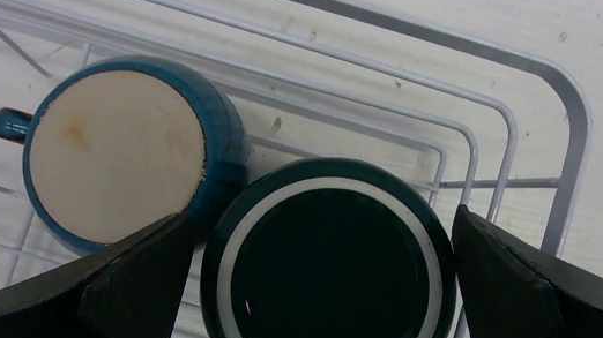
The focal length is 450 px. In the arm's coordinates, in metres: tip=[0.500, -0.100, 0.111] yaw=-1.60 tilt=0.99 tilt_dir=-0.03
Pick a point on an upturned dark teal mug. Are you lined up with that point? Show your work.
Upturned dark teal mug: at (327, 292)
Spot straight below the gripper: (318, 248)
Offset right in the image ≈ 0.003 m
Offset up in the image ≈ -0.013 m
Image right, in the arm's axes = (cos(yaw), sin(yaw)) = (cos(-1.60), sin(-1.60)) = (-0.029, -1.000)
Image up, in the arm's axes = (-sin(yaw), cos(yaw)) = (1.000, -0.029)
Move = offset right · image right + offset up · image up = 0.003 · (-0.029, -1.000) + (-0.013) · (1.000, -0.029) = (-0.013, -0.003) m
Target = tip + move = (0.500, -0.100) + (-0.013, -0.003) = (0.487, -0.103) m
Distance to move = √((-0.013)² + (-0.003)²) = 0.013 m
Lined up (within 0.02 m)? 0.013 < 0.02, so yes
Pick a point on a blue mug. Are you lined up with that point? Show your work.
Blue mug: at (117, 155)
Spot straight below the gripper: (318, 248)
Offset right in the image ≈ -0.071 m
Offset up in the image ≈ 0.031 m
Image right, in the arm's axes = (cos(yaw), sin(yaw)) = (cos(-1.60), sin(-1.60)) = (-0.029, -1.000)
Image up, in the arm's axes = (-sin(yaw), cos(yaw)) = (1.000, -0.029)
Move = offset right · image right + offset up · image up = -0.071 · (-0.029, -1.000) + 0.031 · (1.000, -0.029) = (0.033, 0.070) m
Target = tip + move = (0.500, -0.100) + (0.033, 0.070) = (0.533, -0.030) m
Distance to move = √(0.033² + 0.070²) = 0.077 m
Lined up (within 0.02 m)? 0.077 ≥ 0.02, so no
